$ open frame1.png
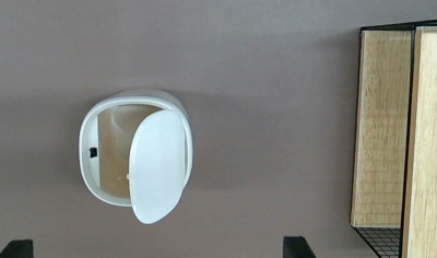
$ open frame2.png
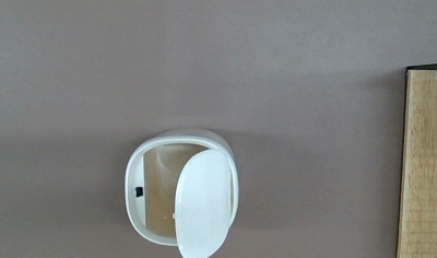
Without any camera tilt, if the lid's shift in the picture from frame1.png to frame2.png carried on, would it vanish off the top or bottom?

bottom

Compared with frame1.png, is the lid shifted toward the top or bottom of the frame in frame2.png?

bottom

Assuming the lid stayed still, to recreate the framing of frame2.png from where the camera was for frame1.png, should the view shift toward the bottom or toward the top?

toward the top

